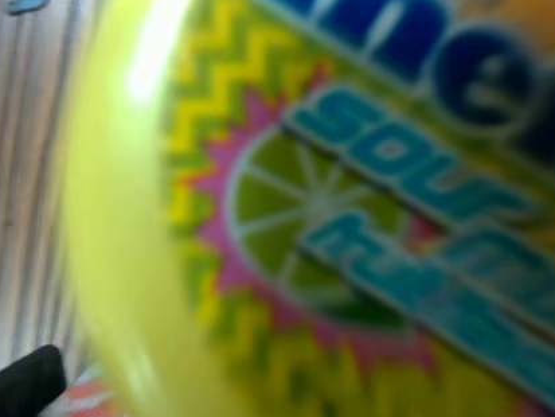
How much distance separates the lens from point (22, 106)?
4.87 inches

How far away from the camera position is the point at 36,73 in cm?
12.2

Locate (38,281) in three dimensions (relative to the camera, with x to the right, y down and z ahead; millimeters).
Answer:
(-73, 22, 128)

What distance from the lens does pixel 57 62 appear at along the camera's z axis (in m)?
0.122

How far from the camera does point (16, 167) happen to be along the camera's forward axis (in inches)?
4.94

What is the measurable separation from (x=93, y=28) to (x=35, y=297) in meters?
0.082

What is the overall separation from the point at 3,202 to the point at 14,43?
0.047m

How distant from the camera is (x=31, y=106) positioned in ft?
0.404

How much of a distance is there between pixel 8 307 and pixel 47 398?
2.34 inches

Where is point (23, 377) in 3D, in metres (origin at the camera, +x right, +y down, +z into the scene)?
(-0.046, 0.030, 0.075)

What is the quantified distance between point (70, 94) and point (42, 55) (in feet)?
0.046

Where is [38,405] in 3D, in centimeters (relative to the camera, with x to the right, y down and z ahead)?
(-4.6, 3.8, 8.0)

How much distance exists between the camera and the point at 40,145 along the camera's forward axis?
0.408 feet

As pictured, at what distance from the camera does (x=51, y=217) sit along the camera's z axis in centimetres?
12.6

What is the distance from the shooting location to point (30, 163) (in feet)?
0.410

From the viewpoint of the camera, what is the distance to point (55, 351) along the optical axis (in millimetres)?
88
